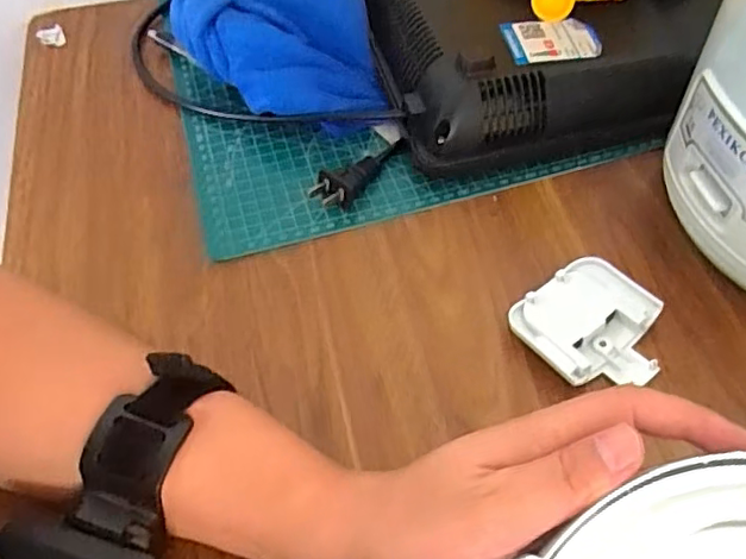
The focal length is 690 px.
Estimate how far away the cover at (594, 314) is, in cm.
38.9
